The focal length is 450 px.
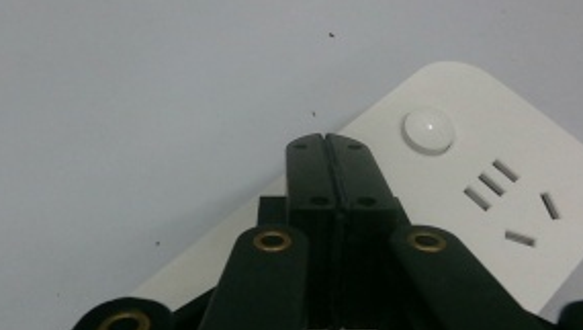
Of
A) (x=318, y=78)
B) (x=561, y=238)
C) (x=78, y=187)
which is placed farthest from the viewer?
(x=318, y=78)

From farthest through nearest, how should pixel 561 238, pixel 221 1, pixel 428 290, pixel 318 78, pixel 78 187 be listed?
pixel 221 1 > pixel 318 78 > pixel 78 187 > pixel 561 238 > pixel 428 290

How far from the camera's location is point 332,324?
0.08 meters

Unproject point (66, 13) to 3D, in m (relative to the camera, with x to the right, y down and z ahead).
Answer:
(-0.096, -0.064, 0.192)

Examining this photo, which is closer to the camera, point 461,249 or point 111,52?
point 461,249

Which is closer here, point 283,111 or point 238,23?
point 283,111

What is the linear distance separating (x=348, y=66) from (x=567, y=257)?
0.345 ft

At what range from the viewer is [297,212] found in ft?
0.27

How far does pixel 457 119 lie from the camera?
0.13 meters

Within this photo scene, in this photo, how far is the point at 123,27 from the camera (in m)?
0.19

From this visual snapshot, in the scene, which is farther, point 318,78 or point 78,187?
point 318,78

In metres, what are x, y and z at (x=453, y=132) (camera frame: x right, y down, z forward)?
(0.045, -0.009, 0.124)

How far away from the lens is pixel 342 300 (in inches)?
3.25

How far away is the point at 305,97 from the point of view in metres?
0.17

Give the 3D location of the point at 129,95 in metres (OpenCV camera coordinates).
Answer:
(-0.061, -0.026, 0.170)

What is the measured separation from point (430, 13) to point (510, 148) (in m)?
0.10

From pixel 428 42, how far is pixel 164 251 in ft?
0.44

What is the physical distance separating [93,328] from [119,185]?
98mm

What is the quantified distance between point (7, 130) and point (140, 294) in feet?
0.33

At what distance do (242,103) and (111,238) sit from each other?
0.07 metres

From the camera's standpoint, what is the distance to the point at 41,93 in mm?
170

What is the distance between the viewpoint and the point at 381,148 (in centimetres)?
12.3

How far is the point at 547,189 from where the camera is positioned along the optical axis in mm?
118
